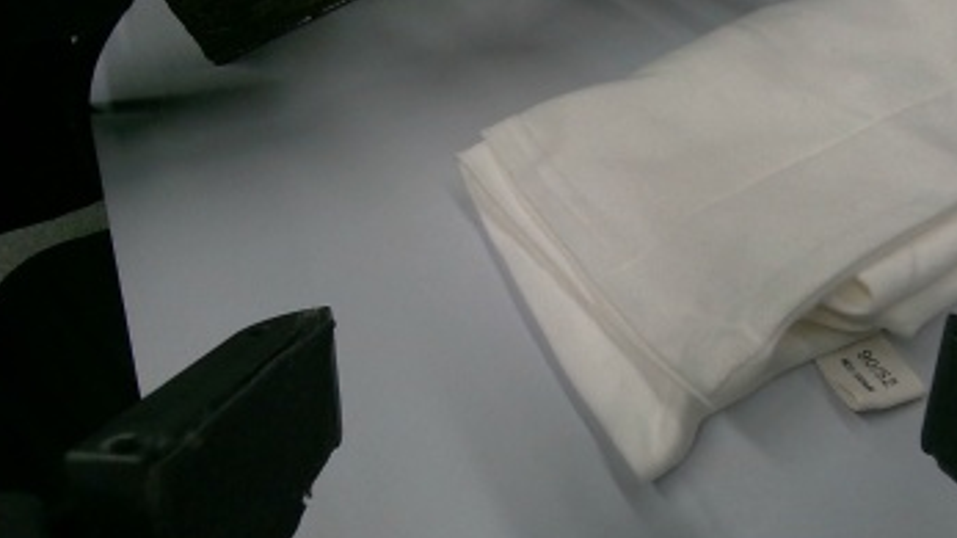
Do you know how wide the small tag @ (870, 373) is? 0.021 m
